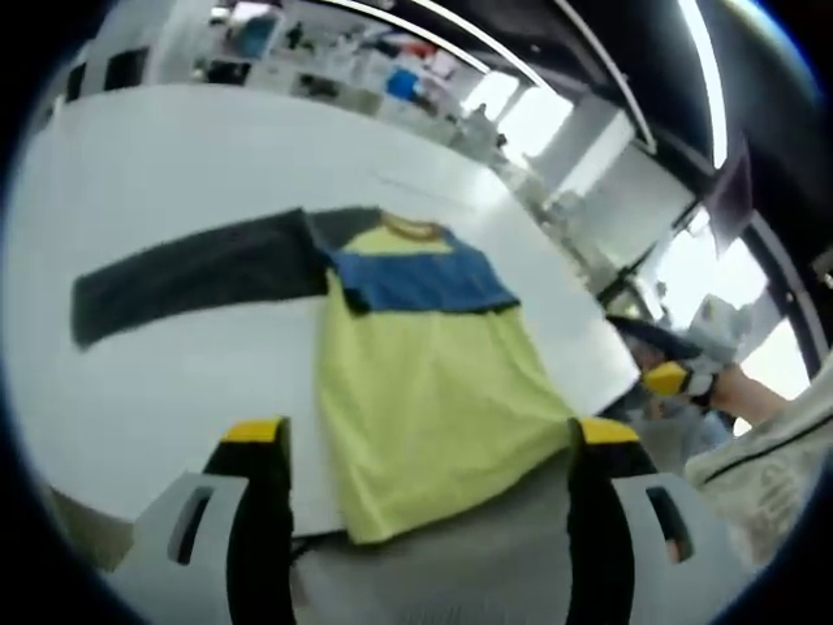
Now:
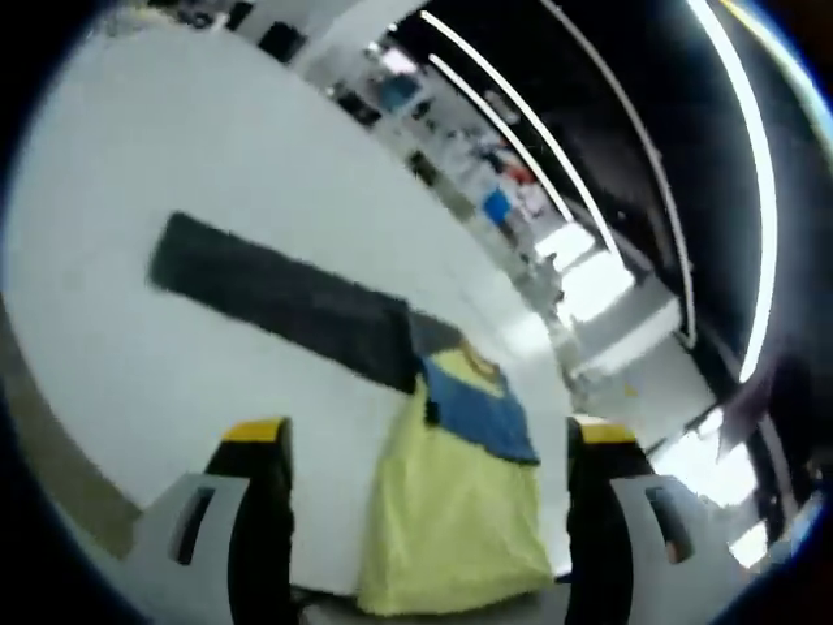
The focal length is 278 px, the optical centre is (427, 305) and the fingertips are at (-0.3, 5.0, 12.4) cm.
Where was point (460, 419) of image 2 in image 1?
[396, 294]
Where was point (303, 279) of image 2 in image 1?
[183, 252]
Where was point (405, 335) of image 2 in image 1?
[306, 240]
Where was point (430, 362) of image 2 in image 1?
[341, 253]
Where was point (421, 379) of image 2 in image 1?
[331, 273]
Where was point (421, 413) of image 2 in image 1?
[342, 306]
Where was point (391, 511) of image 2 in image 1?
[338, 419]
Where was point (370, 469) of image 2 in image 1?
[309, 385]
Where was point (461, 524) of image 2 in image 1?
[437, 403]
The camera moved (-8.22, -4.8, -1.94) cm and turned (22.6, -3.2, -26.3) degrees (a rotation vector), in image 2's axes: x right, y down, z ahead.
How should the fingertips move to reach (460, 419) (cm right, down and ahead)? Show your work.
Same point in image 1: (396, 294)
Lens distortion: small
Corrected for the turn = (396, 294) rotated by (-22.6, 3.2, 26.3) degrees = (393, 394)
Parallax in x = 393 − 460 = -67 px
Pixels from centre = 393 − 427 = -34 px
Depth = (focal length × move right − pixels from centre × move ahead) / parallax = (278 × (-8.22) − (-34) × (-1.94)) / (-67) = (-2285.16 − 65.96) / (-67) = -2351.12 / (-67) = 35.1 cm
Right of the camera ≈ 4.4 cm
Down from the camera ≈ 15.5 cm
Offset = (right, down, depth) − fingertips = (4.4, 15.5, 35.1) − (-0.3, 5.0, 12.4) = (4.7, 10.5, 22.7) cm
If I closed now, would that point be between the fingertips? no
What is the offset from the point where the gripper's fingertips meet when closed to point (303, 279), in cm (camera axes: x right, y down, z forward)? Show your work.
Same point in image 1: (183, 252)
Lens distortion: too large to triangulate
Estimated depth ≈ 27.5 cm
Right of the camera ≈ -13.2 cm
Down from the camera ≈ -2.8 cm
Offset = (right, down, depth) − fingertips = (-13.2, -2.8, 27.5) − (-0.3, 5.0, 12.4) = (-12.9, -7.8, 15.1) cm
If I closed now, would that point be between the fingertips? no
